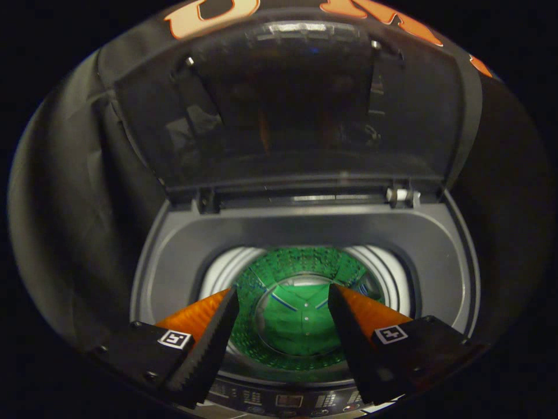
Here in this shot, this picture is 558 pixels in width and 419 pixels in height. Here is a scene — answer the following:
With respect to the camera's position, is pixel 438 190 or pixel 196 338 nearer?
pixel 196 338

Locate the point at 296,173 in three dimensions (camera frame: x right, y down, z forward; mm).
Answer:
(20, -48, 215)

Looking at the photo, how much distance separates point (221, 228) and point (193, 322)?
15.3cm

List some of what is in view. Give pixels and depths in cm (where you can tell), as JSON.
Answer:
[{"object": "top-loading washing machine", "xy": [305, 230], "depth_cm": 22.4}, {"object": "green shirt", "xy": [300, 317]}, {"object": "lid hinge", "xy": [401, 195], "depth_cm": 18.8}, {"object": "control panel", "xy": [289, 401]}]

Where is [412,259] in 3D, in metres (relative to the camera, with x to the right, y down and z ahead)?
(0.177, 0.074, 0.200)

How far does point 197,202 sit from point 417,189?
10.69 inches

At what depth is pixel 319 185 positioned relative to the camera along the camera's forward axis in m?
0.217

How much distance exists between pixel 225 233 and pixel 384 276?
222mm

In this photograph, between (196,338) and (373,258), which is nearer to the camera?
(196,338)

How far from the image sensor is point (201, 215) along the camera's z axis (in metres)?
0.216

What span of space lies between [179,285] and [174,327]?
145 millimetres

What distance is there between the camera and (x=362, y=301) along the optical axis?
0.107 metres

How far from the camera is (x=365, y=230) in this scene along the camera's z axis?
213mm

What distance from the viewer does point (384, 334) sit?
2.35 inches

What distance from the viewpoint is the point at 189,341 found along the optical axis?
61 mm

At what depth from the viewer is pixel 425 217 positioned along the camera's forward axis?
0.169 metres

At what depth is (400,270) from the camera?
8.28 inches
